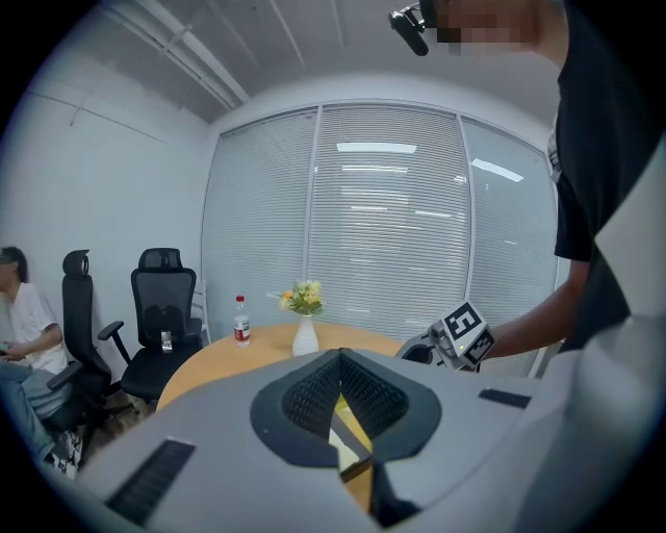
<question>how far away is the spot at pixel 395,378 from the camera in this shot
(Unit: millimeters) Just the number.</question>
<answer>62</answer>
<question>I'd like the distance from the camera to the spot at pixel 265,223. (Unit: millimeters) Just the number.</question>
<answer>1098</answer>
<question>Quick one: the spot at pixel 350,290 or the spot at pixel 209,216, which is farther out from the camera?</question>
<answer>spot at pixel 209,216</answer>
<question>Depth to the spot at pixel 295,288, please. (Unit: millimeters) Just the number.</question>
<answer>564</answer>
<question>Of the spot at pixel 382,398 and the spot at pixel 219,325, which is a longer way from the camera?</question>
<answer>spot at pixel 219,325</answer>
